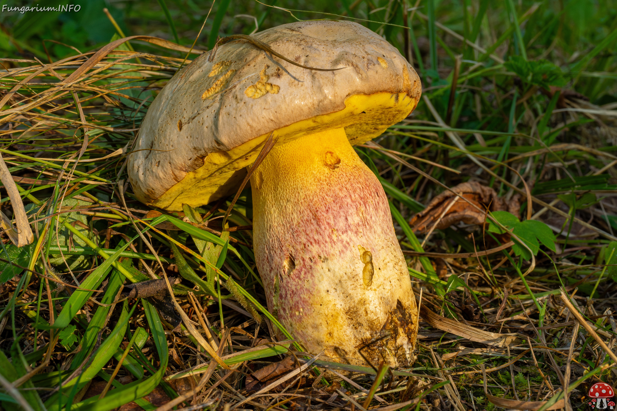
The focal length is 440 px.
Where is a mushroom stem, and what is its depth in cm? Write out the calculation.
Location: (332, 252)
Opposite edges: (289, 143), (374, 363)
Apparent span = √((374 − 289)² + (363 − 143)²) = 236 px
Actual span ≈ 9.4 cm
Distance = focal length × actual span ÷ apparent span = 440 × 9.4 ÷ 236 = 17.5 cm
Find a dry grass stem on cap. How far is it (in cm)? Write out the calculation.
Location: (261, 47)
Opposite edges: (218, 41), (346, 68)
Apparent span = √((346 − 218)² + (68 − 41)²) = 131 px
Actual span ≈ 4.8 cm
Distance = focal length × actual span ÷ apparent span = 440 × 4.8 ÷ 131 = 16.1 cm
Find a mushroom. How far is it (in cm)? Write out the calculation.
Location: (298, 175)
Opposite edges: (234, 40), (389, 363)
Apparent span = √((389 − 234)² + (363 − 40)²) = 358 px
Actual span ≈ 13.9 cm
Distance = focal length × actual span ÷ apparent span = 440 × 13.9 ÷ 358 = 17.1 cm
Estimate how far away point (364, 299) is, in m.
0.17
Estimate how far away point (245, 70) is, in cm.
15.7
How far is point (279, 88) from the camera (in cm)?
14.9
